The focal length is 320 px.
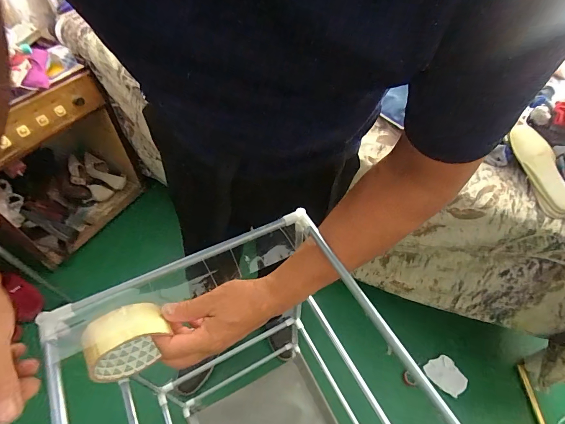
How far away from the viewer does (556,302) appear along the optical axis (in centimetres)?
81.4

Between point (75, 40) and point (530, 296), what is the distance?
1.575 metres

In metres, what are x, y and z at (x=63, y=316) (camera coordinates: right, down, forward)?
(-0.200, 0.096, 0.304)

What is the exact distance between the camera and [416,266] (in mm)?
994

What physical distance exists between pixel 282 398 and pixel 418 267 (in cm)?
55.2

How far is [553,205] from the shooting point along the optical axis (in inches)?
26.98

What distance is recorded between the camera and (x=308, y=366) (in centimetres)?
75.3

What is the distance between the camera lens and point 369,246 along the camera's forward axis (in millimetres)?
343

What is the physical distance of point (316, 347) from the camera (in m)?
0.625

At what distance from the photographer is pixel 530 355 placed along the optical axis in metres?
1.104

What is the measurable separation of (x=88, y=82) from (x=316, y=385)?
121.3 cm

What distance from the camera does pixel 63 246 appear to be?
1.320 m

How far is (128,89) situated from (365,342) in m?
1.243

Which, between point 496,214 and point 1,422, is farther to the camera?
point 496,214

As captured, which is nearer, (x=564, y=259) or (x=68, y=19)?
(x=564, y=259)

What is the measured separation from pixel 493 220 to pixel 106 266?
1465 mm

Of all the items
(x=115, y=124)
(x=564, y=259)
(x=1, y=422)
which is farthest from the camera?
(x=115, y=124)

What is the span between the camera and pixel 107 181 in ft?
4.818

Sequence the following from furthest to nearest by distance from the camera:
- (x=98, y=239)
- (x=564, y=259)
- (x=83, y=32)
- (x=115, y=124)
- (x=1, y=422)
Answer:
(x=98, y=239) > (x=115, y=124) > (x=83, y=32) > (x=564, y=259) > (x=1, y=422)

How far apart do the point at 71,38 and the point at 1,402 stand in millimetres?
1175

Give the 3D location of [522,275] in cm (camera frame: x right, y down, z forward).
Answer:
(61.9, 16.3, 79.7)

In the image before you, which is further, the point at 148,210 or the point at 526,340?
the point at 148,210

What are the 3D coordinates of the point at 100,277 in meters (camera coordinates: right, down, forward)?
(-0.773, 0.281, 1.406)
